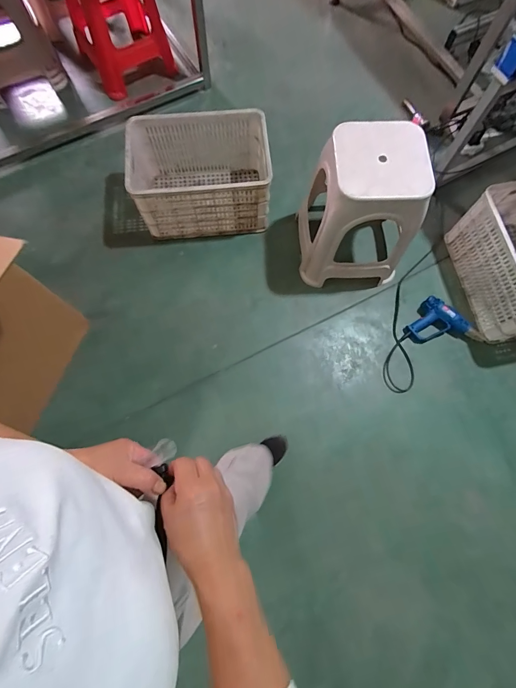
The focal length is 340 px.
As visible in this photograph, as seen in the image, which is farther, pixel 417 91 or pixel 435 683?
pixel 417 91

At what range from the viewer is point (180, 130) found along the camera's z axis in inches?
53.40

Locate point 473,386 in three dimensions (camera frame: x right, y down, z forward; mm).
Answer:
(812, 162, 1281)

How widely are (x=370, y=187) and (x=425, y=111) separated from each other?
1.077m

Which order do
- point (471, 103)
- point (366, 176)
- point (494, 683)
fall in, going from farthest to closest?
point (471, 103) → point (494, 683) → point (366, 176)

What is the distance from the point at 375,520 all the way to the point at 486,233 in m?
1.134

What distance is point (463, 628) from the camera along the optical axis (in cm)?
123.1

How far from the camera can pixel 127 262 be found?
144.5cm

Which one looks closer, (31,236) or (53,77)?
(31,236)

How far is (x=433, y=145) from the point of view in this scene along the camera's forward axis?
1.649 m

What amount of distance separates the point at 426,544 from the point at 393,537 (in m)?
0.102

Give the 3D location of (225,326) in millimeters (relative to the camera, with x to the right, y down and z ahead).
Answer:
(-135, -71, 1399)

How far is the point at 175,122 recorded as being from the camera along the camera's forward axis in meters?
1.303

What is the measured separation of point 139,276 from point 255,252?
0.506 metres

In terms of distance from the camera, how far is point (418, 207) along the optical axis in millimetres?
1032

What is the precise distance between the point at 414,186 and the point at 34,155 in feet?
5.203

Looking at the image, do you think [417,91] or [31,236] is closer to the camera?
[31,236]

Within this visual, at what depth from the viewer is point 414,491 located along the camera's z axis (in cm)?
120.2

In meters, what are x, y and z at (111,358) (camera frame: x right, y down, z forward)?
(-0.595, 0.059, 1.378)

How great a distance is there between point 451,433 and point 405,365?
28.8 cm

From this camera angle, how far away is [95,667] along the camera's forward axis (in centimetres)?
18.5

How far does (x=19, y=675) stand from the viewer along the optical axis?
16.1 cm

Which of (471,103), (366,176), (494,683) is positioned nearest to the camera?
(366,176)
